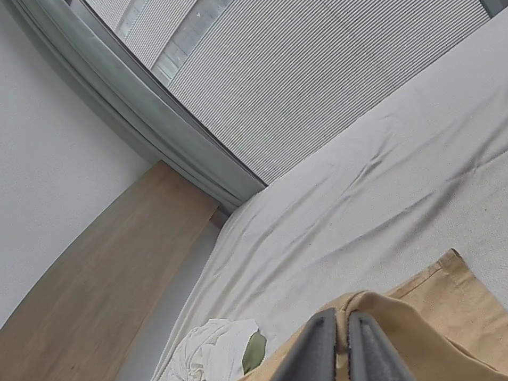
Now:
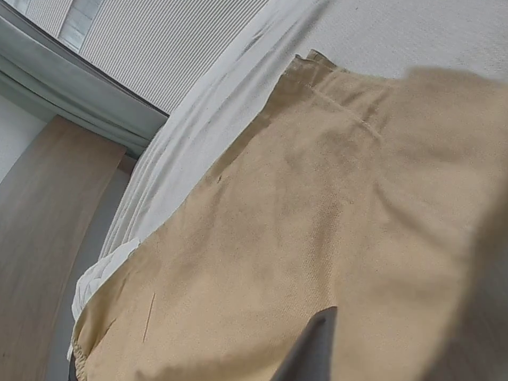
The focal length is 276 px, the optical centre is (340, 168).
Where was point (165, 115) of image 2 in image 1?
[262, 183]
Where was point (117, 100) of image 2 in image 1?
[221, 162]
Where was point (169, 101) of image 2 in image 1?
[261, 166]
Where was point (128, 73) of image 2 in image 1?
[234, 139]
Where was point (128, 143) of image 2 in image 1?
[222, 200]
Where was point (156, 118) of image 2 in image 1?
[253, 184]
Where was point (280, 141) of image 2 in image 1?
[435, 323]
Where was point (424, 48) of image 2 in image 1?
out of view
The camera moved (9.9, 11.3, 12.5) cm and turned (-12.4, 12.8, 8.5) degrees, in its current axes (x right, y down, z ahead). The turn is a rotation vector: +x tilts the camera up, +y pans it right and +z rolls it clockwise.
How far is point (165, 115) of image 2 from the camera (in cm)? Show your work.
In image 1: (262, 183)
Lens distortion: too large to triangulate
Depth ≈ 113.1 cm
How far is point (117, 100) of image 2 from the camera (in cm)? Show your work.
In image 1: (221, 162)
Lens distortion: too large to triangulate
Depth ≈ 96.3 cm
